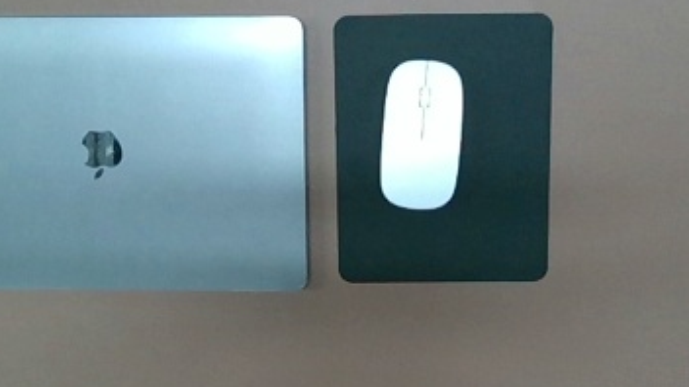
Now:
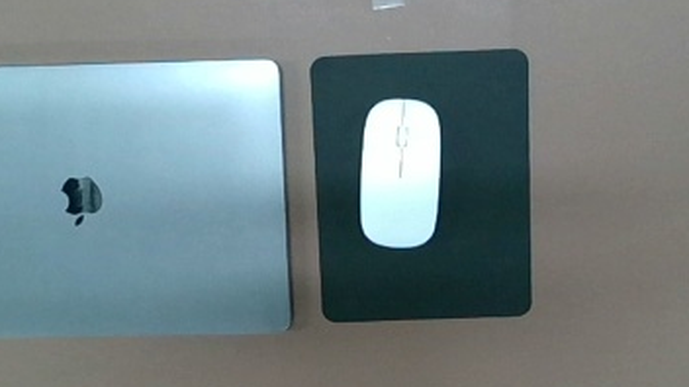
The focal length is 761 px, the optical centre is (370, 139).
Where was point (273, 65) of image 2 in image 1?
[296, 23]
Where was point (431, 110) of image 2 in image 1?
[454, 72]
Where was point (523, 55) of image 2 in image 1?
[548, 20]
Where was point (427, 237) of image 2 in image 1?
[446, 200]
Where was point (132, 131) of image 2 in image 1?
[153, 86]
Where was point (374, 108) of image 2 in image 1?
[397, 69]
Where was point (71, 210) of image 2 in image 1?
[90, 163]
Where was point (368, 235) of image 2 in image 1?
[387, 195]
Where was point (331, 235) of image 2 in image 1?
[350, 193]
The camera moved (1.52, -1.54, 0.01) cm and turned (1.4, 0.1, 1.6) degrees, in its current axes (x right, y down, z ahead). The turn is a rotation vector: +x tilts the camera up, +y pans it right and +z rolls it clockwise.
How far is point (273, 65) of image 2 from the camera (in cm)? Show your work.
In image 1: (296, 23)
Lens distortion: small
Corrected for the turn = (296, 23) rotated by (-1.4, -0.1, -1.6) degrees = (292, 44)
Disparity in y = 44 − 65 = -21 px
Pixels from centre = 44 − 139 = -95 px
Depth = (focal length × move down − pixels from centre × move ahead) / disparity = (761 × (-1.54) − (-95) × 0.01) / (-21) = (-1171.94 − (-0.95)) / (-21) = -1170.99 / (-21) = 55.8 cm
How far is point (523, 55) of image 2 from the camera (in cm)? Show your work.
In image 1: (548, 20)
Lens distortion: small
Corrected for the turn = (548, 20) rotated by (-1.4, -0.1, -1.6) degrees = (543, 34)
Disparity in y = 34 − 55 = -21 px
Pixels from centre = 34 − 139 = -105 px
Depth = (focal length × move down − pixels from centre × move ahead) / disparity = (761 × (-1.54) − (-105) × 0.01) / (-21) = (-1171.94 − (-1.05)) / (-21) = -1170.89 / (-21) = 55.8 cm
